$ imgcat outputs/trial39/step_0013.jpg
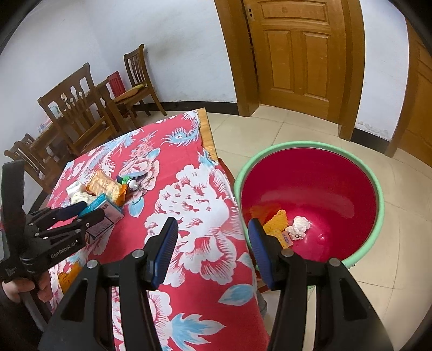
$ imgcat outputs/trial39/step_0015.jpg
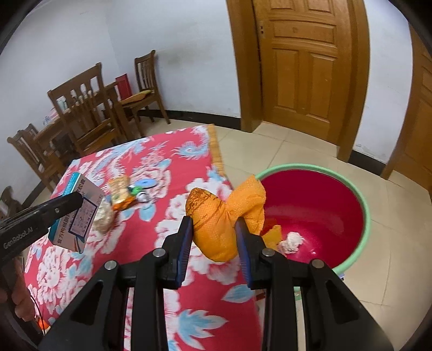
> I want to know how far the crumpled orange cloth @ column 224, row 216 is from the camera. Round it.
The crumpled orange cloth @ column 224, row 216 is at a depth of 11 centimetres.
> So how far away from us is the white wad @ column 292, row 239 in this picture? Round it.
In this image, the depth of the white wad @ column 292, row 239 is roughly 40 centimetres.
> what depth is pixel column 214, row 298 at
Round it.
The distance from the camera to pixel column 214, row 298 is 16 centimetres.
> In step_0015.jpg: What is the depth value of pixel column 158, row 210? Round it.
As far as I can tell, pixel column 158, row 210 is 26 centimetres from the camera.
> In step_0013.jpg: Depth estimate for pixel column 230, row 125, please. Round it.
From where the picture was taken, pixel column 230, row 125 is about 134 centimetres away.
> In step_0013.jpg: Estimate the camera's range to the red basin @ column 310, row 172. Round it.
The scene depth at the red basin @ column 310, row 172 is 31 centimetres.
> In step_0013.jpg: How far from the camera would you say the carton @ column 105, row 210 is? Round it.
The carton @ column 105, row 210 sits 20 centimetres from the camera.
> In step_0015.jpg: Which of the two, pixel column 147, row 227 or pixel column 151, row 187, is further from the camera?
Checking pixel column 147, row 227 against pixel column 151, row 187, the farther from the camera turns out to be pixel column 151, row 187.
